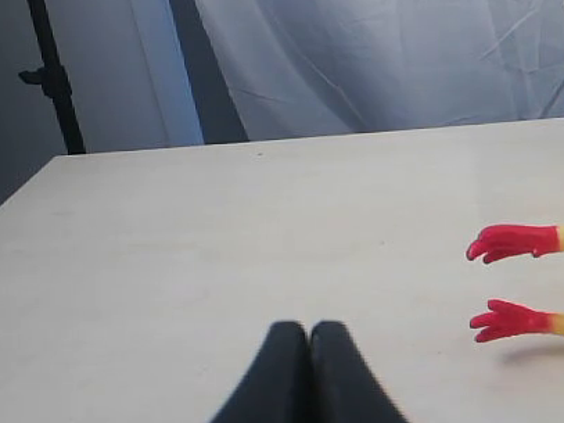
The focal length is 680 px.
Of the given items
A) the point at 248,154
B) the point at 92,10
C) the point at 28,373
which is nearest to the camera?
the point at 28,373

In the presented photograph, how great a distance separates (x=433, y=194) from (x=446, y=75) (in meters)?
0.312

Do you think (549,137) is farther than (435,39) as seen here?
No

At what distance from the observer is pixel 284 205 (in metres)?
0.590

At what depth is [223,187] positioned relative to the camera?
642 millimetres

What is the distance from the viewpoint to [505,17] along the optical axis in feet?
2.515

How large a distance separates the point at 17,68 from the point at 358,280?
3.075 feet

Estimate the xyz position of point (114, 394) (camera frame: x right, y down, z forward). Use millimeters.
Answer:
(-100, 109, 418)

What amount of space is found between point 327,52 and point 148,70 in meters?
0.367

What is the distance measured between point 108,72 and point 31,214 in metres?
0.554

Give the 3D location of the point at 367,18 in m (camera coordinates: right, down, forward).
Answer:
(0.104, -0.233, 0.815)

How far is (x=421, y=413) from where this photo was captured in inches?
14.35

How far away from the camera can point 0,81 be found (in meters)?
1.225

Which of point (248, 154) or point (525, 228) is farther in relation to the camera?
point (248, 154)

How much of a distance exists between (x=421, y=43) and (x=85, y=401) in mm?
581

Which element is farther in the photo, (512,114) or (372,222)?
(512,114)

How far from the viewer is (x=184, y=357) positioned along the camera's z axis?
43.8 centimetres

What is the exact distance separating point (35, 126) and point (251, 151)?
70.1cm

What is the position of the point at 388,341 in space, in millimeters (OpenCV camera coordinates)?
(65, 79, 417)

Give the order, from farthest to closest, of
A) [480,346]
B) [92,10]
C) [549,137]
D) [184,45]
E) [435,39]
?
[92,10]
[184,45]
[435,39]
[549,137]
[480,346]

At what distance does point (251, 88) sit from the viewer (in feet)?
3.239

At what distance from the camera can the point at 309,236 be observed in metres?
0.540

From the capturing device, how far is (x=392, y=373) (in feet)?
1.290
